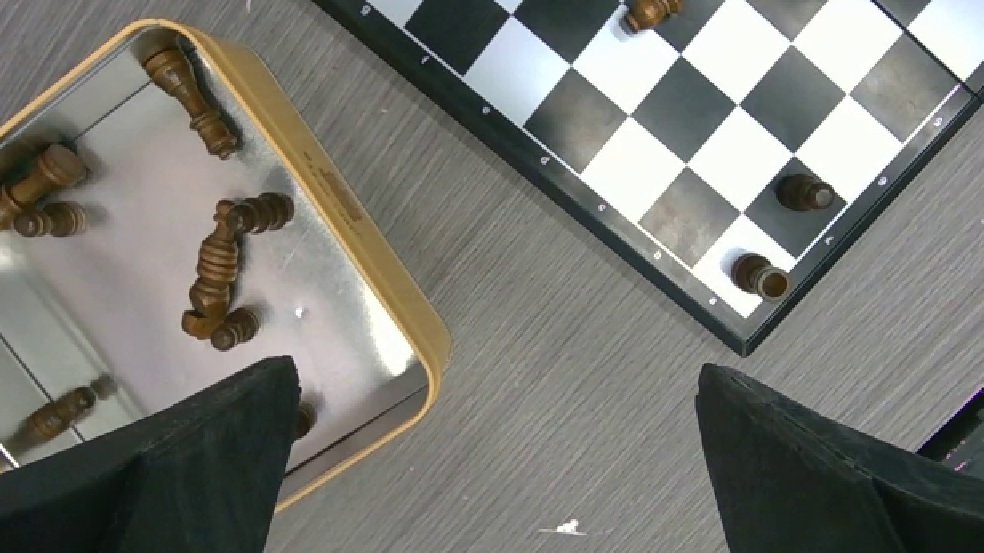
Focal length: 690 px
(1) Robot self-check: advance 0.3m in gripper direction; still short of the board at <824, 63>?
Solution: Nope
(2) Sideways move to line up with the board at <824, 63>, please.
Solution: 0.133m to the right to line up with the board at <824, 63>.
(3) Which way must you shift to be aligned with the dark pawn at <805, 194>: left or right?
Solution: Pretty sure it's right.
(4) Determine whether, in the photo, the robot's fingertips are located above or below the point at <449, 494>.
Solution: In the photo, the robot's fingertips are above the point at <449, 494>.
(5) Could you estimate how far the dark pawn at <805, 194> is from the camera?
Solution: Looks like 0.280m.
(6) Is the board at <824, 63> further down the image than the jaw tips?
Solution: Nope.
